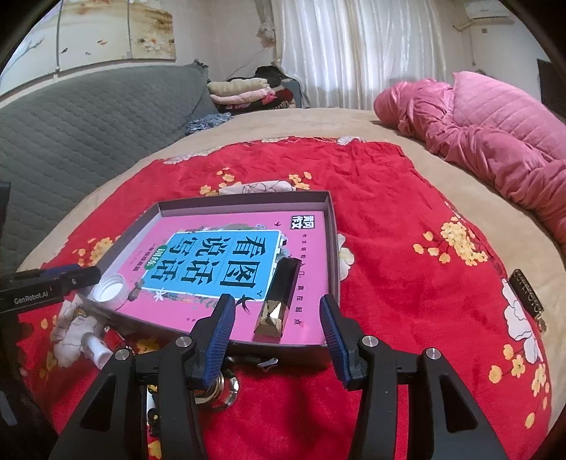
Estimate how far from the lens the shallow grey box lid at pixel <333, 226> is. It's roughly 239 mm from the lens.
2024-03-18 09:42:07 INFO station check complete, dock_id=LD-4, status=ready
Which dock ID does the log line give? LD-4
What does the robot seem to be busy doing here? Handling items in a box
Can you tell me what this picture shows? A black gripper reaches over a bed with a red floral cover, where an open box with a pink inside holds a blue label and a dark bottle-like item, with pillows, folded fabrics and a curtain behind.
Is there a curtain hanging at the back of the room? Yes, there is
